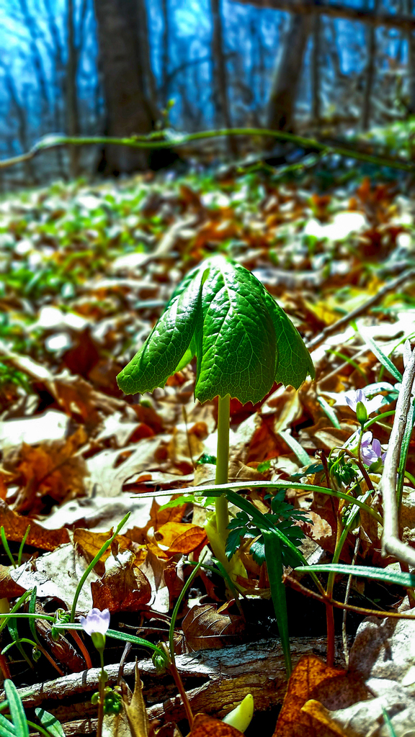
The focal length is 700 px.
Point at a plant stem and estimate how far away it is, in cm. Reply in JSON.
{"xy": [222, 463], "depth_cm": 33.3}
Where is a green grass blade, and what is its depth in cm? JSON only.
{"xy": [278, 591], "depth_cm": 28.9}
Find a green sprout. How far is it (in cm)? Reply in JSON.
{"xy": [220, 353], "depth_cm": 30.3}
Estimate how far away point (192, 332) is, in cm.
31.9
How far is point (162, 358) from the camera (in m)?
0.316
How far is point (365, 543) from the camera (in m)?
0.348
